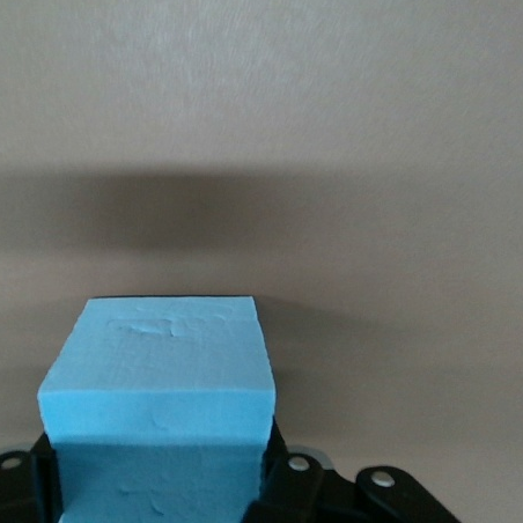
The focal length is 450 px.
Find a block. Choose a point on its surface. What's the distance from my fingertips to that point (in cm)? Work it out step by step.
Where the fingertips would meet: at (167, 419), depth: about 16.4 cm
Block: at (157, 392), depth: about 11.4 cm
Forward = object depth - fingertip depth = 11.4 - 16.4 = -5.0 cm
Right of the fingertips: about 0.1 cm
Down from the fingertips: about -2.6 cm
Total distance = sqrt(forward^2 + right^2 + down^2) = sqrt((-5.0)^2 + 0.1^2 + (-2.6)^2) = 5.6 cm
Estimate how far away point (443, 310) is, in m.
0.162
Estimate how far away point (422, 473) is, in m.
0.183
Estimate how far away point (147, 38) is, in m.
0.138
